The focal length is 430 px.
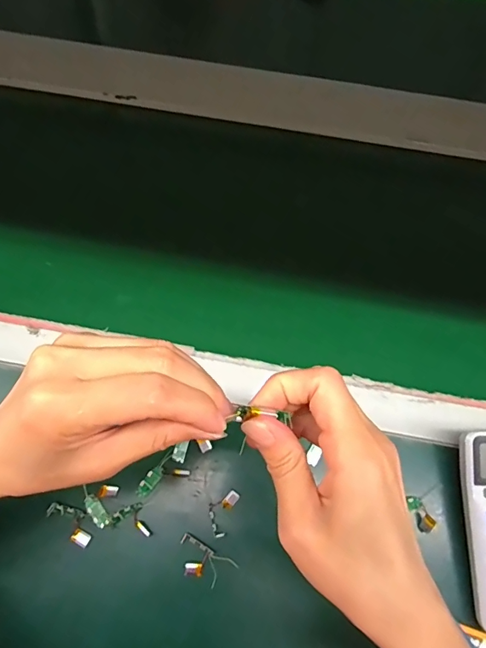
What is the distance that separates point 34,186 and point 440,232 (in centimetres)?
90.8

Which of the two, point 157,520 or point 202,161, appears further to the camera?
point 202,161

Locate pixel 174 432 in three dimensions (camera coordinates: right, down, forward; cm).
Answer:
(-3.1, 4.9, 19.8)

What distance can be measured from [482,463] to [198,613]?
26.6cm

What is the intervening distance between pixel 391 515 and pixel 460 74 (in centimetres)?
115.0

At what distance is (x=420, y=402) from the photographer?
412 mm

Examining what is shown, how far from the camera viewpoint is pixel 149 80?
56.1 cm

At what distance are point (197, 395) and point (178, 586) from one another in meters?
0.258

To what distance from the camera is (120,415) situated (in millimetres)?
169

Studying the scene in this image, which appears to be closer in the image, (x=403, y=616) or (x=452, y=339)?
(x=403, y=616)

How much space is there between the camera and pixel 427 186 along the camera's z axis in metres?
0.856

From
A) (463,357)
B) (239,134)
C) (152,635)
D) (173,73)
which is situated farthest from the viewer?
(239,134)

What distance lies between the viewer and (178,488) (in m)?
0.384

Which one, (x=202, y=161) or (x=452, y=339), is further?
(x=202, y=161)

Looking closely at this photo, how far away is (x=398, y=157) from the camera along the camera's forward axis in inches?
33.95

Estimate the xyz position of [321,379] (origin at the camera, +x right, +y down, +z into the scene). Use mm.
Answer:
(37, 26, 203)

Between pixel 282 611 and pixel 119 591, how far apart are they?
0.444 feet

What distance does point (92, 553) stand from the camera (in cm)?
36.6

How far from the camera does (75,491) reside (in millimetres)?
377

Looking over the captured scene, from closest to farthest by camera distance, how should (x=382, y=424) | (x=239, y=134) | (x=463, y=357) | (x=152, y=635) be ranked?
(x=152, y=635)
(x=382, y=424)
(x=463, y=357)
(x=239, y=134)

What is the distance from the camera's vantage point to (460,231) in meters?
0.843

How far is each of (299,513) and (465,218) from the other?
811 mm

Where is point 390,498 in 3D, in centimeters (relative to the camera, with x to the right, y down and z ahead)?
(6.5, 7.7, 19.0)
